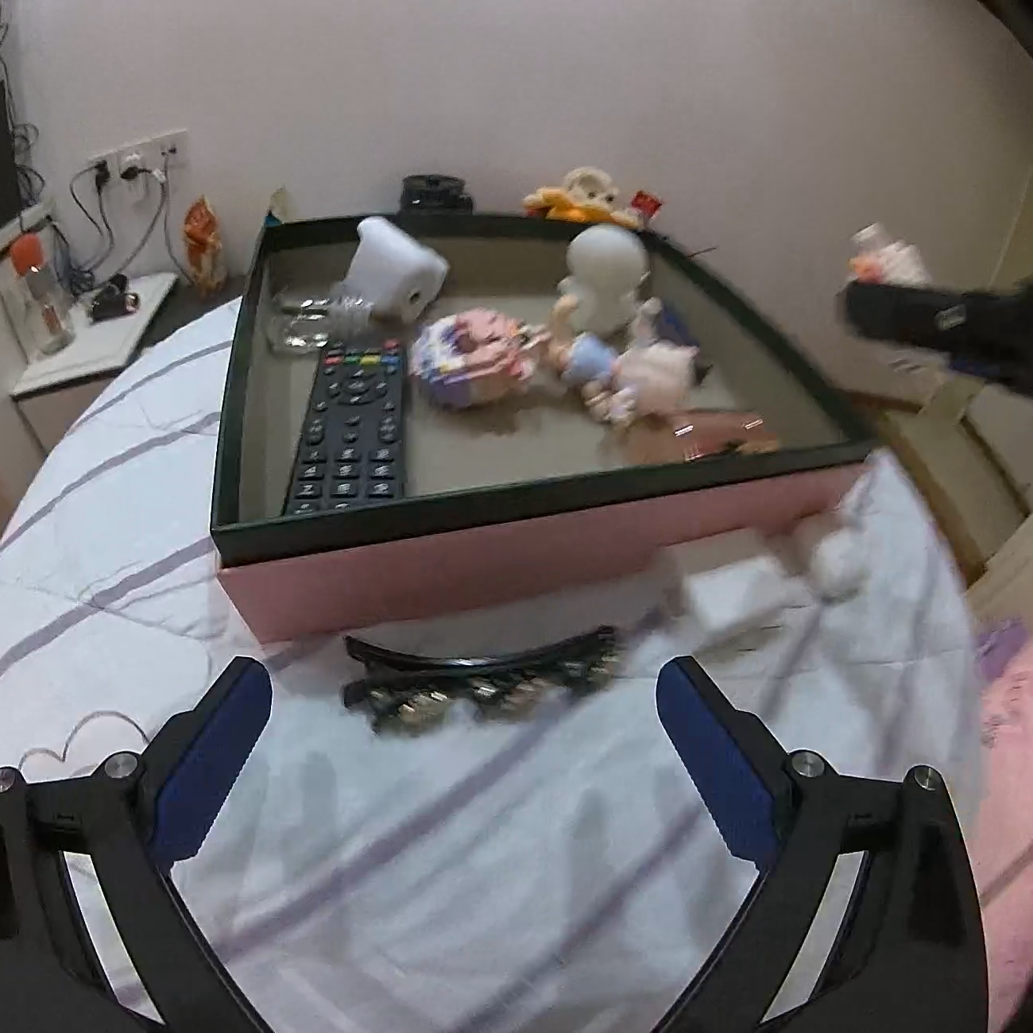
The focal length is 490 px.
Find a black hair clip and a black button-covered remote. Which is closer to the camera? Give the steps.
Black hair clip: pixel (407, 690), depth ≈ 14.1 cm
Black button-covered remote: pixel (354, 421), depth ≈ 19.1 cm
Comparison: 14.1 < 19.1
Answer: black hair clip
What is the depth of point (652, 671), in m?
0.158
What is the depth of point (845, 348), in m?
1.475
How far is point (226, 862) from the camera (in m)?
0.105
